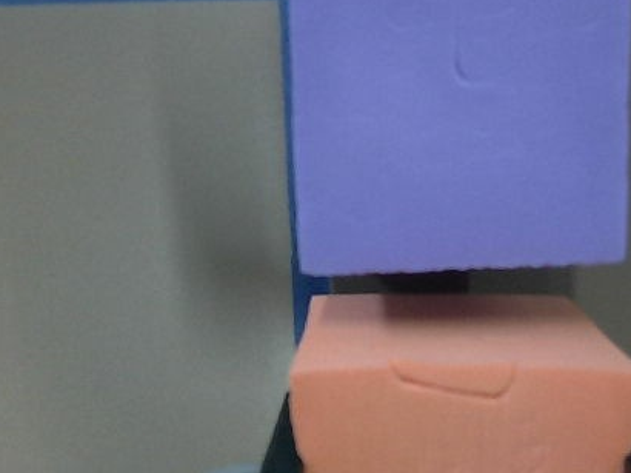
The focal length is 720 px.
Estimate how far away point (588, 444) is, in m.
0.122
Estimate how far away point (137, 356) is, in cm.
19.3
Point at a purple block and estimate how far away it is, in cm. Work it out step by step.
Location: (460, 42)
Edge pixels: (293, 96), (627, 88)
Apparent size = √((627 - 293)² + (96 - 88)²) = 334 px
Actual size ≈ 5.7 cm
Depth = focal length · actual size / apparent size = 720 · 5.7 / 334 = 12.3 cm
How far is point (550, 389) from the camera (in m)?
0.120
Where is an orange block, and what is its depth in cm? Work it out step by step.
Location: (465, 424)
Edge pixels: (302, 457), (624, 457)
Apparent size = 624 - 302 = 322 px
Actual size ≈ 5.5 cm
Depth = focal length · actual size / apparent size = 720 · 5.5 / 322 = 12.3 cm
